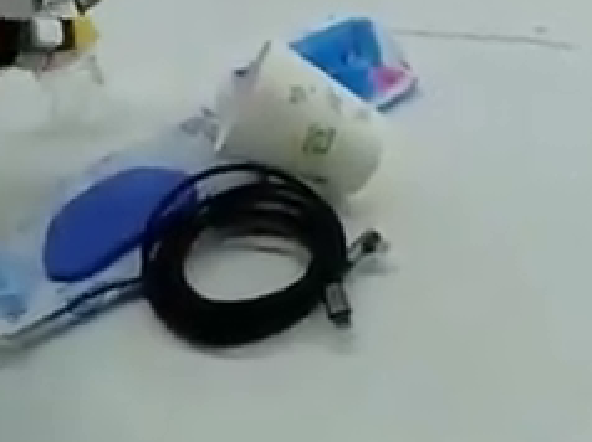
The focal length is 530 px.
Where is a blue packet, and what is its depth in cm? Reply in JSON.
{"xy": [356, 65], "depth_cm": 39.1}
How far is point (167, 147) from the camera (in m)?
0.367
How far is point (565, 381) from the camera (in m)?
0.197
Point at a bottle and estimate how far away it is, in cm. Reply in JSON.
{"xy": [75, 68], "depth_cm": 43.0}
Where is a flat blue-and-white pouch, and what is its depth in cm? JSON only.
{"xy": [70, 239], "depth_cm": 32.0}
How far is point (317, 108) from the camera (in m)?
0.265
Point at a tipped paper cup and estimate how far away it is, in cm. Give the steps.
Pixel: (304, 125)
Opposite edges: (272, 167), (335, 80)
Size in pixels = √((335 - 272)² + (167 - 80)²) = 107 px
Real size ≈ 5.9 cm
Distance = focal length · real size / size in pixels = 530 · 5.9 / 107 = 29.2 cm
